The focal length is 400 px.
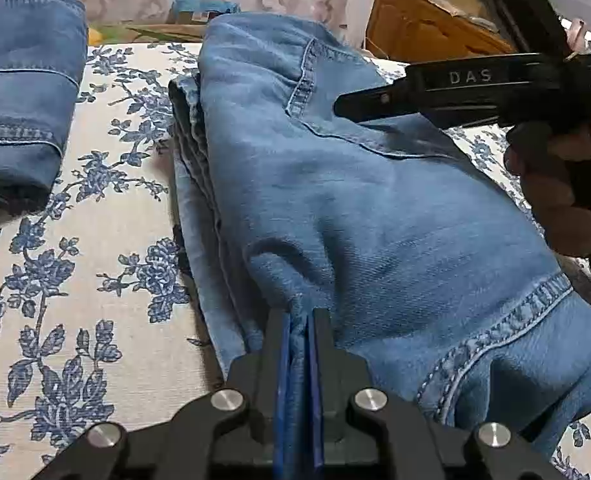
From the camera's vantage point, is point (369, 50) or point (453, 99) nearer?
point (453, 99)

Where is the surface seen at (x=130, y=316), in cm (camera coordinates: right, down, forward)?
(-6.6, 3.1, 14.8)

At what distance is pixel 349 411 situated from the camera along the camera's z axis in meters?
0.08

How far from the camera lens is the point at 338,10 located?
1931 millimetres

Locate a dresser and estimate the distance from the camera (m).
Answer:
[433,31], 1.627 m

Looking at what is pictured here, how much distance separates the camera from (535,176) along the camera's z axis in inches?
7.50

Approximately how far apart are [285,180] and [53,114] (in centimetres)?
15.2

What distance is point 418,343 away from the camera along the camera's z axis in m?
0.12

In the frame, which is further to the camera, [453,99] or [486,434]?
[453,99]

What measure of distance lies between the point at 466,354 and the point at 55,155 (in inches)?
8.34

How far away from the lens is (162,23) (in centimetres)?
168.7

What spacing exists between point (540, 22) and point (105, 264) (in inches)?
9.58

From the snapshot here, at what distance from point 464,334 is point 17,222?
20.0cm

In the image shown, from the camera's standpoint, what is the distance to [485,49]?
1377mm

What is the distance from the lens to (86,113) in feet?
0.78

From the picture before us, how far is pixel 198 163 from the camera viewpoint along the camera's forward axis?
0.20 metres

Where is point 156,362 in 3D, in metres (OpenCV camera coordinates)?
(-0.052, 0.046, 0.138)

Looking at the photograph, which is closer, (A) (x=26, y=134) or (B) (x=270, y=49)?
(A) (x=26, y=134)
